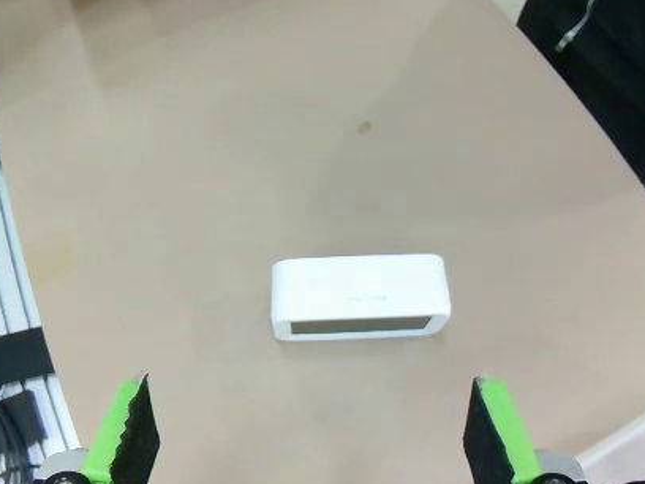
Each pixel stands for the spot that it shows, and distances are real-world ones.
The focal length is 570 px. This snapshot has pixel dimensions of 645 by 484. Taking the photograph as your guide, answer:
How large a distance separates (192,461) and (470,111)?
431 mm

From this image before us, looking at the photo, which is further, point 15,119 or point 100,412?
point 15,119

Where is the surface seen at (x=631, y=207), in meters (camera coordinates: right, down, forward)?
(0.322, -0.033, 0.536)

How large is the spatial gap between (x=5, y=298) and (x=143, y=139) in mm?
283

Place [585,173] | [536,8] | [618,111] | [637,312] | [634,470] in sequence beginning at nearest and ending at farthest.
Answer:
1. [634,470]
2. [637,312]
3. [585,173]
4. [618,111]
5. [536,8]

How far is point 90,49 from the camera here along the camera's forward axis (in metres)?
0.604

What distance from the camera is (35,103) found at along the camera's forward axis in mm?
573

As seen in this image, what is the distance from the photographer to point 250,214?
523 mm

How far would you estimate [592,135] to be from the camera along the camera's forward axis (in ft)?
1.871

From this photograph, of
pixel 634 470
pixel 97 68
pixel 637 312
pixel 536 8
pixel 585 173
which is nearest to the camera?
pixel 634 470

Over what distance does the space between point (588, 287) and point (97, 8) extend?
63.7 cm

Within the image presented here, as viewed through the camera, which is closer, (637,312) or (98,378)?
(98,378)

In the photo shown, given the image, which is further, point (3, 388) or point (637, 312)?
point (3, 388)

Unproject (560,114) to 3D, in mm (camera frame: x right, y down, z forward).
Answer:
(261, -136, 580)

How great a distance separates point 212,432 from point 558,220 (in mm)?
373

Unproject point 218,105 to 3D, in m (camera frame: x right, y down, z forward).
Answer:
(-0.106, -0.141, 0.572)

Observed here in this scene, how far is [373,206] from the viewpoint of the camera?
52.8cm

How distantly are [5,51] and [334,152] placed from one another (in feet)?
1.419

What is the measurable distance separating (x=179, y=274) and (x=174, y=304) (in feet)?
0.092

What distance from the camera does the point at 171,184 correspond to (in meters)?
0.534

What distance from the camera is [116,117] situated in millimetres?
564

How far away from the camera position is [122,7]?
24.86 inches

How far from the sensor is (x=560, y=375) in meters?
0.468
